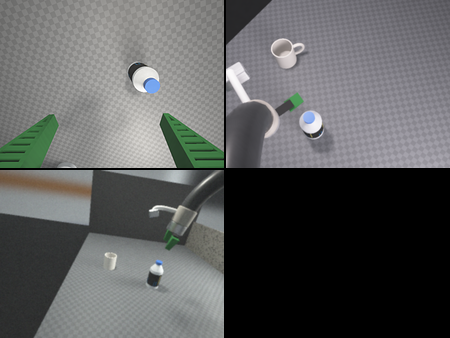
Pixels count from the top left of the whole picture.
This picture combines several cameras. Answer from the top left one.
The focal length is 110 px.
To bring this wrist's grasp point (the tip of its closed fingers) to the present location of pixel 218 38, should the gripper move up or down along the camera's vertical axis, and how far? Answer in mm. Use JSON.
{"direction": "up", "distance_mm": 170}

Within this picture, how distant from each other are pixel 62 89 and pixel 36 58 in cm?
12.3

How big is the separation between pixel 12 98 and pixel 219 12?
0.688 metres

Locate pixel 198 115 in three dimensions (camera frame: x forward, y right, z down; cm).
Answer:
(40.9, 32.1, 11.8)

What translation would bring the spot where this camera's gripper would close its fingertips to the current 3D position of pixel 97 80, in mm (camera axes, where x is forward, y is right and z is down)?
(250, -46, -48)

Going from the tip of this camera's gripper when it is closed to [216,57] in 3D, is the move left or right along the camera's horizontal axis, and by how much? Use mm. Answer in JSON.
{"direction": "right", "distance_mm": 327}

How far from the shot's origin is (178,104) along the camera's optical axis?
1.288 feet

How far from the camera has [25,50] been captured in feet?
1.076

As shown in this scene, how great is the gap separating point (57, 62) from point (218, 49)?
19.49 inches

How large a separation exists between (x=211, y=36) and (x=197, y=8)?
9.1 centimetres

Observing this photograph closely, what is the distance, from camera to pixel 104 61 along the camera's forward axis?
34.1 cm

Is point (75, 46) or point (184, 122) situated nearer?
point (75, 46)

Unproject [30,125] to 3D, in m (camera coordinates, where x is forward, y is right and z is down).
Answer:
(0.416, -0.308, 0.157)

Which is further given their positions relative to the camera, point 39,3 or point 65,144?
point 65,144

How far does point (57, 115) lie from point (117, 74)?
26.7 centimetres

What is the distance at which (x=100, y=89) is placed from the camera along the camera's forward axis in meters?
0.371

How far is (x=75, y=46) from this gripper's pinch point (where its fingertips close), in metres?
0.281

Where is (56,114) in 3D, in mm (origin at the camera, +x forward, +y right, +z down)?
(401, -204, 110)

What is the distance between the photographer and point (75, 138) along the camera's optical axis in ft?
1.443

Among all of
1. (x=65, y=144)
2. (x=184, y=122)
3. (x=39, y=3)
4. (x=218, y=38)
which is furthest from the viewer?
(x=65, y=144)

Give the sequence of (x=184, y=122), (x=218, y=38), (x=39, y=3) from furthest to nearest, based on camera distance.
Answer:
(x=184, y=122) > (x=218, y=38) > (x=39, y=3)

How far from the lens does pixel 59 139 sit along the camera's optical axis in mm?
440

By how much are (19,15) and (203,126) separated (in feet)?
2.341

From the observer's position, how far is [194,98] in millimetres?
386

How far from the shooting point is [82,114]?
403mm

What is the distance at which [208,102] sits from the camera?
392mm
